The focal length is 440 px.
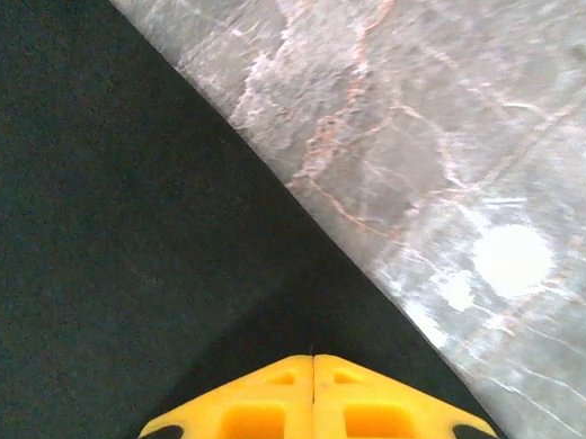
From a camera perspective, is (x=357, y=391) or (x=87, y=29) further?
(x=87, y=29)

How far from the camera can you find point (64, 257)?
122 mm

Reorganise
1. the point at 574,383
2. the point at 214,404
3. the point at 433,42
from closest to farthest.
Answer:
the point at 214,404
the point at 433,42
the point at 574,383

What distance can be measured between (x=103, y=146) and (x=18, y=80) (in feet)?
0.084

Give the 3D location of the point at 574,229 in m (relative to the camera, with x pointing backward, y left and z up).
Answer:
(-0.114, -0.075, -0.003)

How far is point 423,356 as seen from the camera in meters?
0.122

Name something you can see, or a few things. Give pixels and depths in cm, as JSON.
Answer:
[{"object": "grey marbled table", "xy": [458, 114], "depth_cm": 10.8}]

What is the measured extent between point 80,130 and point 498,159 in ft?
0.351

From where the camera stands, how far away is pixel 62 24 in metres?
0.108

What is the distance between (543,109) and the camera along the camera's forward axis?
10.7 cm

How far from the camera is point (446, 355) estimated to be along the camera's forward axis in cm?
12.4

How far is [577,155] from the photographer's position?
0.109m

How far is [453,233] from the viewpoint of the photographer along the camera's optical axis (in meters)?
0.116

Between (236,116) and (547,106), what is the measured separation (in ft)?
0.257

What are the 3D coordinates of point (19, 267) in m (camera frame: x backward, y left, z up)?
(-0.124, 0.074, -0.013)

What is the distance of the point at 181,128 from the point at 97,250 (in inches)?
1.60

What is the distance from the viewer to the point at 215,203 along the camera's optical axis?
116mm

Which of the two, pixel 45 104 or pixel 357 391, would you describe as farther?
pixel 45 104
